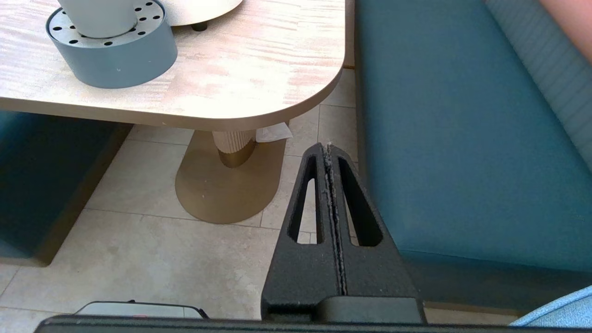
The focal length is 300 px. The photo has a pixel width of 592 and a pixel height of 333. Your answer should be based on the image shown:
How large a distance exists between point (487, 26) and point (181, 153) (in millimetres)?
1151

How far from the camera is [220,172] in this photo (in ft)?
3.539

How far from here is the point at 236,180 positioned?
3.481 ft

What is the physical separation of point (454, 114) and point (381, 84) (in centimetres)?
19.5

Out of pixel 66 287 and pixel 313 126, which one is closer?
pixel 66 287

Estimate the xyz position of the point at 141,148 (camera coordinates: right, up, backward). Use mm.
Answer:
(-599, 73, -1141)

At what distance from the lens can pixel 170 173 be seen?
3.534 feet

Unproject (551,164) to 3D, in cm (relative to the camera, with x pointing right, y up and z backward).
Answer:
(55.2, 0.6, -64.2)

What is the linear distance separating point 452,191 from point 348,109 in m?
0.757

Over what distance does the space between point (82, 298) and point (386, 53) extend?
111.7 cm

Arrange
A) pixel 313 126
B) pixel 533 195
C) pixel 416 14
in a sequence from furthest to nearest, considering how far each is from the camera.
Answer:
pixel 313 126, pixel 416 14, pixel 533 195

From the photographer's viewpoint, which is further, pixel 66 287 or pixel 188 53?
pixel 66 287

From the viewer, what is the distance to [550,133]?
0.694 metres

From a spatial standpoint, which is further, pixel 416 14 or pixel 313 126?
pixel 313 126

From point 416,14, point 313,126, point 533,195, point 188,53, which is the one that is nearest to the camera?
point 188,53

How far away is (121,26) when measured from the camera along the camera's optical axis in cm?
30.7

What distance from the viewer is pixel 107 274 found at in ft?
2.859

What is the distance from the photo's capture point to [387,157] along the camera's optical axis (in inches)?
25.57

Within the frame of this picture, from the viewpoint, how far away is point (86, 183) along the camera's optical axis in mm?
966

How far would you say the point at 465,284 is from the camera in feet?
2.049

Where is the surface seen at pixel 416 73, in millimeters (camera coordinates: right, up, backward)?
(327, 257, -813)

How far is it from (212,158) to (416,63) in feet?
2.474

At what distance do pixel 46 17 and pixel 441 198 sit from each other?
72.7 cm
